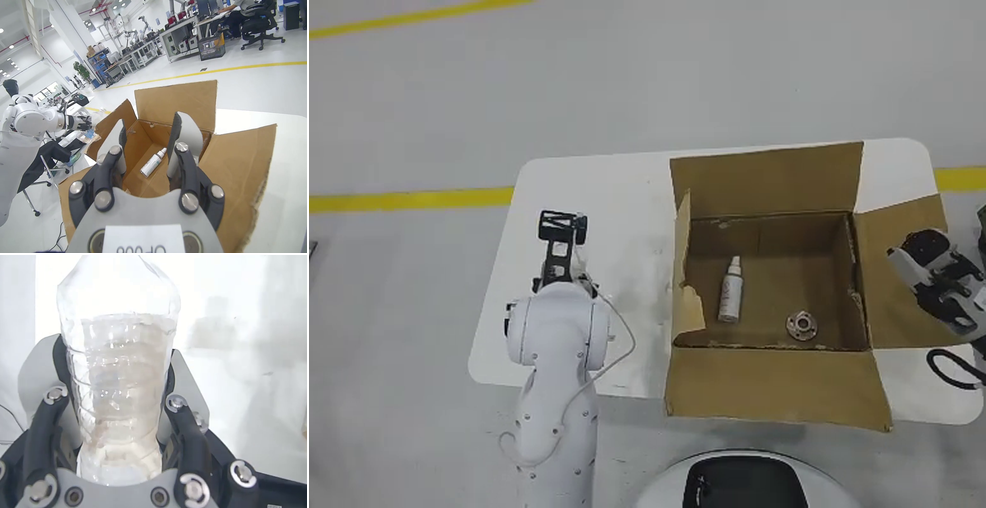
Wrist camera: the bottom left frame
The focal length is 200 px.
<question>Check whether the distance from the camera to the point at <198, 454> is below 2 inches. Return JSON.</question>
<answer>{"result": false}</answer>
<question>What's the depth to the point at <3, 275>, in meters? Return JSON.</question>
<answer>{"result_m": 1.087}</answer>
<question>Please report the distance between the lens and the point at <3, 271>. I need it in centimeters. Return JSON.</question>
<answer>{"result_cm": 108.0}</answer>
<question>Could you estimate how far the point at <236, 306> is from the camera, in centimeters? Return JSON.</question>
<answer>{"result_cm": 28.7}</answer>
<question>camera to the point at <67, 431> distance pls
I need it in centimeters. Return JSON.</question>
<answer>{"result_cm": 8.6}</answer>
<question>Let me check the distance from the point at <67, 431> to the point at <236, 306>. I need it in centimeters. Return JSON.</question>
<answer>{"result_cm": 28.3}</answer>
